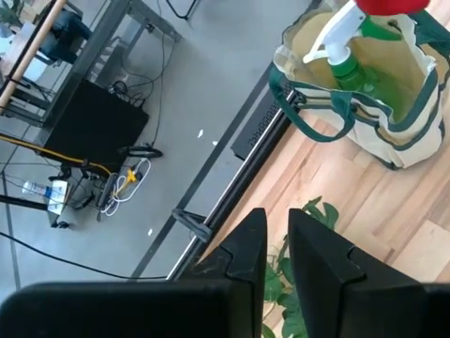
Input: If the green spray bottle at [352, 23] slides right in the image, does the sideways gap between it and the green leaf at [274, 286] get smaller?
Output: No
Input: Which of the image's two halves, left or right, should you print if you want the green spray bottle at [352, 23] in the print?
Output: Right
